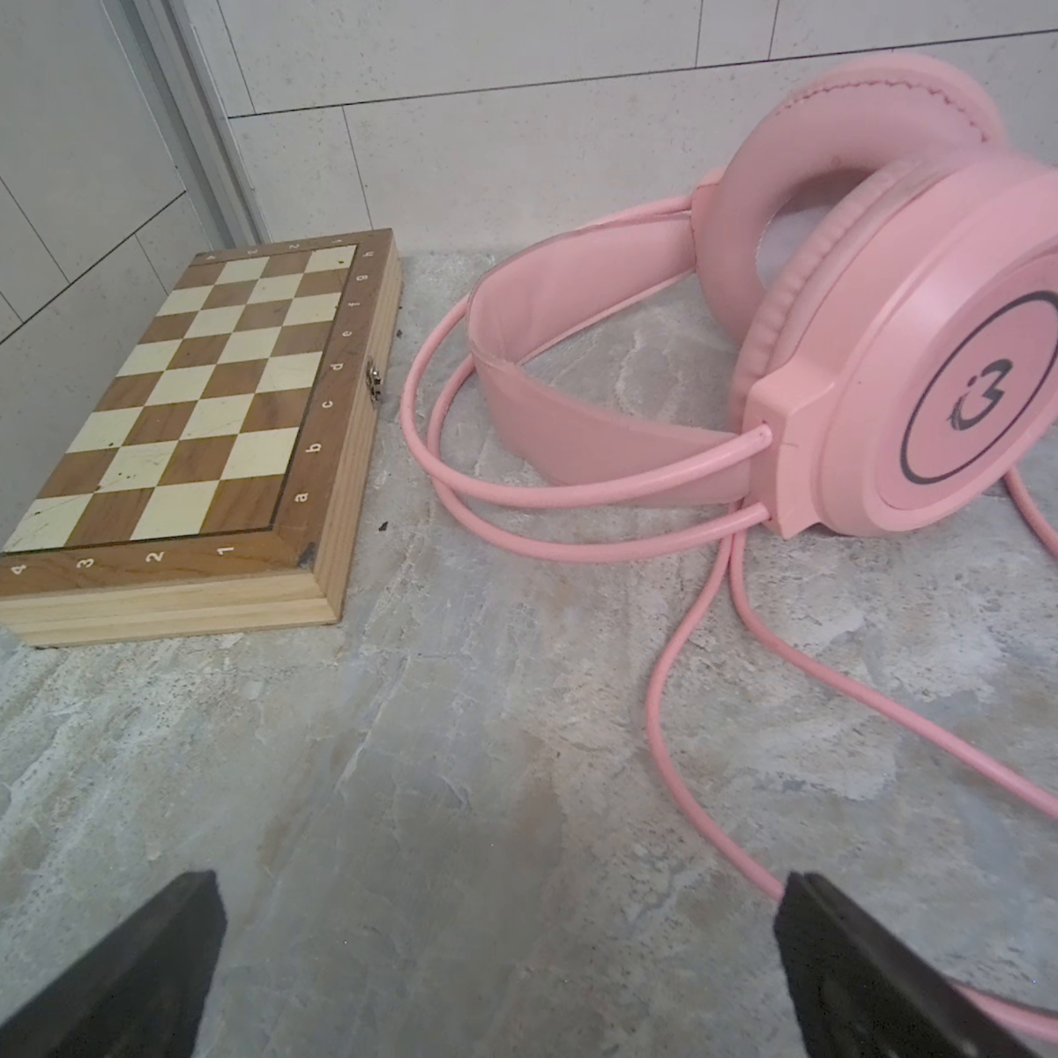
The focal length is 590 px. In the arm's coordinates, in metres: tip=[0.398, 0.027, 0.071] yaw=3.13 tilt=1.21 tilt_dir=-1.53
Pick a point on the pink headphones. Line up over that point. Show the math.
Pink headphones: pixel (923, 339)
Where the gripper would land: (527, 984)
Error right in the picture ≈ 0.108 m
Error up in the picture ≈ 0.106 m
Picture right, in the arm's axes = (cos(yaw), sin(yaw)) = (cos(3.13), sin(3.13)) = (-1.000, 0.012)
Picture up, in the arm's axes = (-sin(yaw), cos(yaw)) = (-0.012, -1.000)
Move = error right × picture right + error up × picture up = 0.108 × (-1.000, 0.012) + 0.106 × (-0.012, -1.000) = (-0.109, -0.105) m
Target = tip + move = (0.398, 0.027) + (-0.109, -0.105) = (0.289, -0.078) m
Distance to move = √((-0.109)² + (-0.105)²) = 0.151 m
Lined up before moving (within 0.02 m)? 0.151 ≥ 0.02, so no
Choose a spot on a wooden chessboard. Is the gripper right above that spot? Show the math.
Wooden chessboard: pixel (188, 523)
Where the gripper would land: (527, 984)
Error right in the picture ≈ -0.112 m
Error up in the picture ≈ 0.127 m
Picture right, in the arm's axes = (cos(yaw), sin(yaw)) = (cos(3.13), sin(3.13)) = (-1.000, 0.012)
Picture up, in the arm's axes = (-sin(yaw), cos(yaw)) = (-0.012, -1.000)
Move = error right × picture right + error up × picture up = -0.112 × (-1.000, 0.012) + 0.127 × (-0.012, -1.000) = (0.110, -0.128) m
Target = tip + move = (0.398, 0.027) + (0.110, -0.128) = (0.508, -0.101) m
Distance to move = √(0.110² + (-0.128)²) = 0.169 m
Lined up (within 0.02 m)? 0.169 ≥ 0.02, so no
